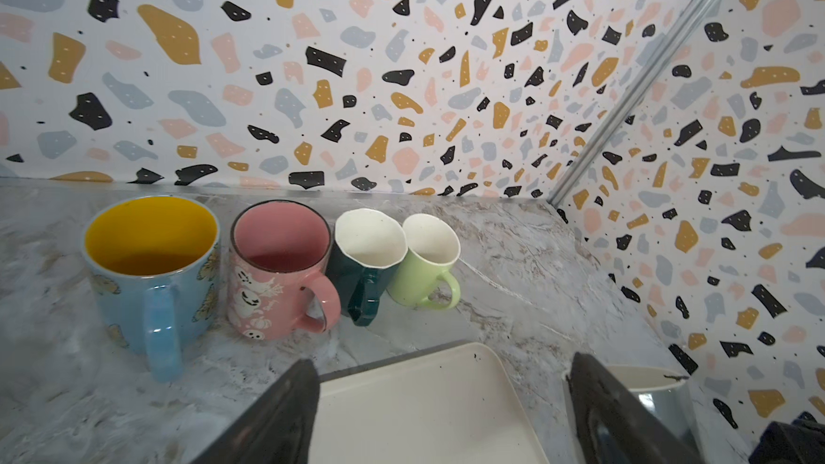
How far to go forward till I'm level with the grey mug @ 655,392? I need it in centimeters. The along-axis distance from the fingertips to the grey mug @ 655,392 works out to 5.5 centimeters.
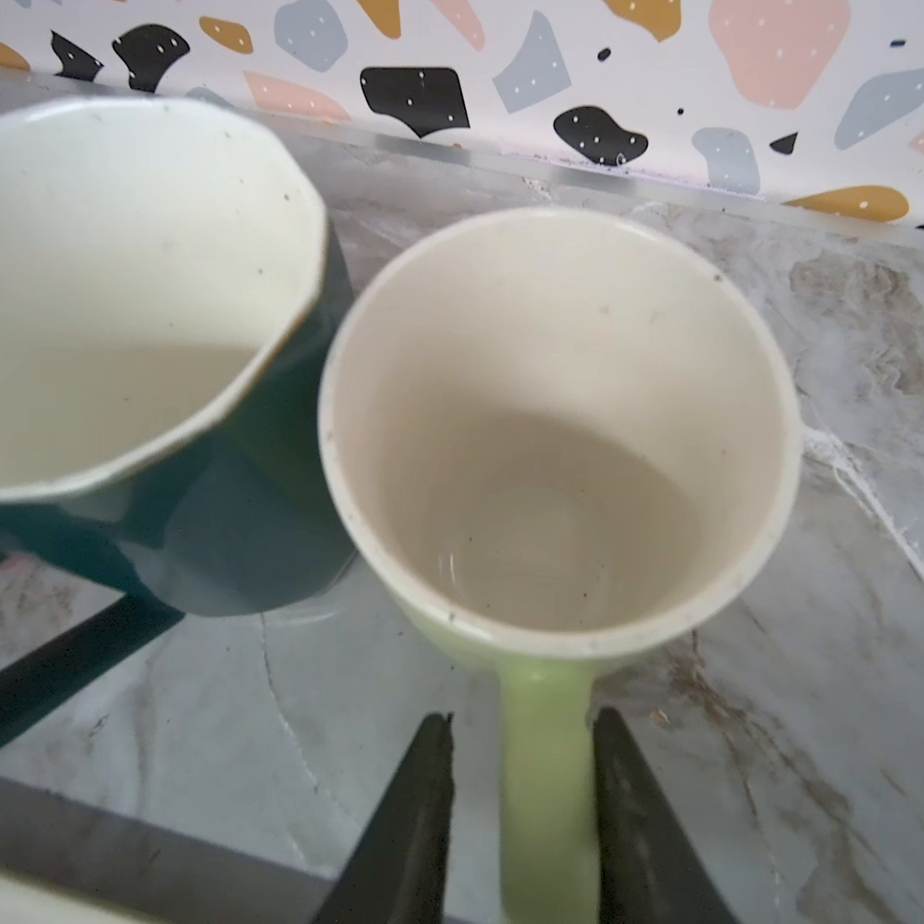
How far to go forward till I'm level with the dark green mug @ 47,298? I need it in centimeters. The along-axis distance from the fingertips to the dark green mug @ 47,298 works out to 5.6 centimeters.
